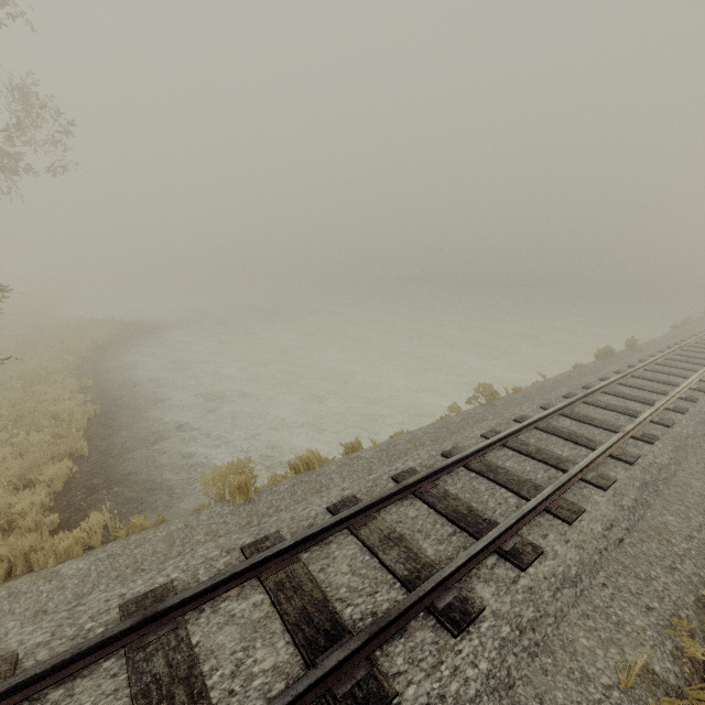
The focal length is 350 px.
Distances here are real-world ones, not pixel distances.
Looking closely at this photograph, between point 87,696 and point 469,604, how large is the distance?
3.86 metres

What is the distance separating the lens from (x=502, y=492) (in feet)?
20.2

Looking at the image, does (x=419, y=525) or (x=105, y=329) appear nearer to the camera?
(x=419, y=525)

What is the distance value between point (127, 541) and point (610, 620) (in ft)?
21.2

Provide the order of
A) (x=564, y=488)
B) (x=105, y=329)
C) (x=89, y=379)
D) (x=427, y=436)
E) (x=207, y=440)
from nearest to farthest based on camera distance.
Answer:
(x=564, y=488), (x=427, y=436), (x=207, y=440), (x=89, y=379), (x=105, y=329)

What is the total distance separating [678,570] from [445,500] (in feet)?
10.3

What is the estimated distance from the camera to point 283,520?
5414 mm

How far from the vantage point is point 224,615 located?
3953 millimetres

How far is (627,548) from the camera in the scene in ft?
17.0

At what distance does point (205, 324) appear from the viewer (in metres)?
25.8

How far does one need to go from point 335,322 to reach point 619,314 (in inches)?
1200

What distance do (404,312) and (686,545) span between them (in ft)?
102

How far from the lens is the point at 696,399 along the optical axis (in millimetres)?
10484

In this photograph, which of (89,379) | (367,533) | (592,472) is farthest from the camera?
(89,379)

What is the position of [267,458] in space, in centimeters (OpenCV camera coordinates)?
(-210, 262, 869)

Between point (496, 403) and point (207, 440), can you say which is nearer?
point (207, 440)

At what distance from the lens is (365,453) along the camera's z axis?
764cm

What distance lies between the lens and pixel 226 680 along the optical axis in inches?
132

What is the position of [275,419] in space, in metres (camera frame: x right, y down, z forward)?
(-2.38, 2.07, 10.95)

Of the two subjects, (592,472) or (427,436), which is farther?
(427,436)
